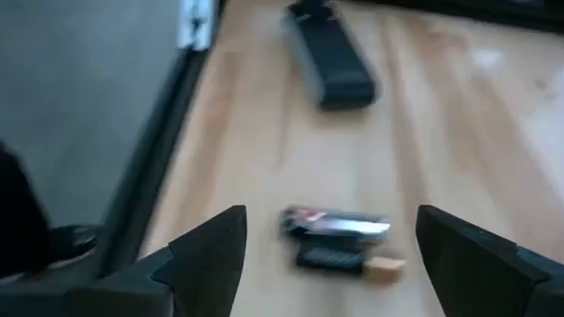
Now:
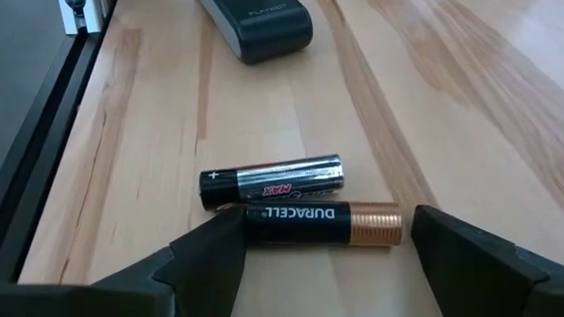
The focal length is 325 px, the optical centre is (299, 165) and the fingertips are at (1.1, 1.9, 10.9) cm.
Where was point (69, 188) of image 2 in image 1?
[181, 192]
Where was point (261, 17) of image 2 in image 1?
[342, 79]
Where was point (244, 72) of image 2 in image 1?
[318, 116]
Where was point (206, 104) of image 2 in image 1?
[286, 137]
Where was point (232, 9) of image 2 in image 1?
[321, 67]
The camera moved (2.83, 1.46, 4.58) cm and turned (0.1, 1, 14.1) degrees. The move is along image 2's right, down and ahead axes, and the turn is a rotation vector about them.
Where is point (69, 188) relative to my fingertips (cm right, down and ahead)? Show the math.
Same point in image 1: (181, 192)
Lens distortion: small
Without the rotation = (181, 192) rotated by (-0.1, -1, -14.1) degrees = (185, 222)
Shift in x = 185 − 69 = 116 px
Pixels from centre = 185 − 299 = -114 px
Depth = (focal length × move right − pixels from centre × move ahead) ÷ shift = (325 × 2.83 − (-114) × 4.58) ÷ 116 = (919.75 − (-522.12)) ÷ 116 = 1441.87 ÷ 116 = 12.4 cm
Right of the camera = (x − centre x) × depth ÷ focal length = (69 − 299) × 12.4 ÷ 325 = -8.8 cm
Down from the camera = (y − centre y) × depth ÷ focal length = (188 − 165) × 12.4 ÷ 325 = 0.9 cm
Offset = (right, down, depth) − fingertips = (-8.8, 0.9, 12.4) − (1.1, 1.9, 10.9) = (-9.9, -1.0, 1.5) cm
Between the fingers? no
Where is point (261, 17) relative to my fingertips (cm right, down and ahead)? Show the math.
Same point in image 1: (342, 79)
Lens distortion: small
Without the rotation = (342, 79) rotated by (-0.1, -1, -14.1) degrees = (314, 73)
Shift in y = 73 − 17 = 56 px
Pixels from centre = 73 − 165 = -92 px
Depth = (focal length × move down − pixels from centre × move ahead) ÷ shift = (325 × 1.46 − (-92) × 4.58) ÷ 56 = (474.5 − (-421.36)) ÷ 56 = 895.86 ÷ 56 = 16.0 cm
Right of the camera = (x − centre x) × depth ÷ focal length = (261 − 299) × 16.0 ÷ 325 = -1.9 cm
Down from the camera = (y − centre y) × depth ÷ focal length = (17 − 165) × 16.0 ÷ 325 = -7.3 cm
Offset = (right, down, depth) − fingertips = (-1.9, -7.3, 16.0) − (1.1, 1.9, 10.9) = (-3.0, -9.2, 5.1) cm
Between the fingers? no
